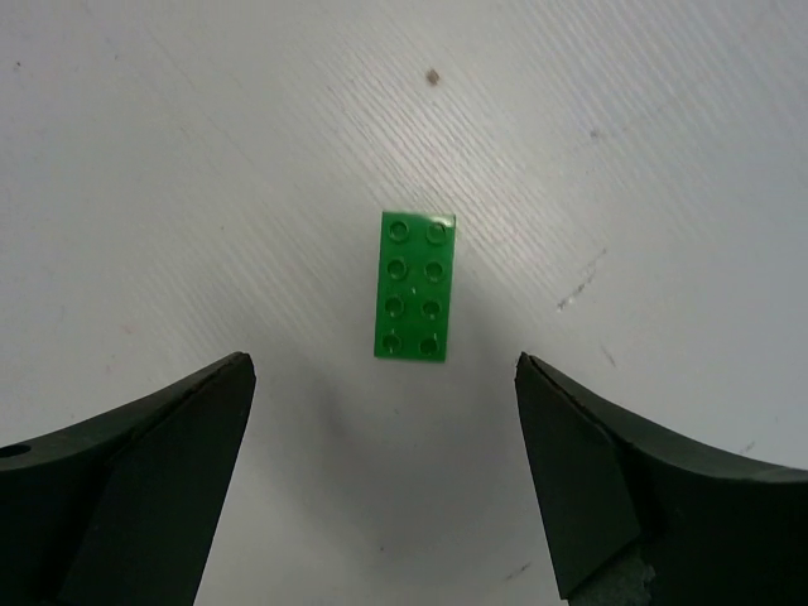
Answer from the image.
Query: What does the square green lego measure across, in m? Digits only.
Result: 0.031
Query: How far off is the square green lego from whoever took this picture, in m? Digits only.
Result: 0.211
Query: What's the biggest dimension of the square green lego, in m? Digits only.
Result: 0.062
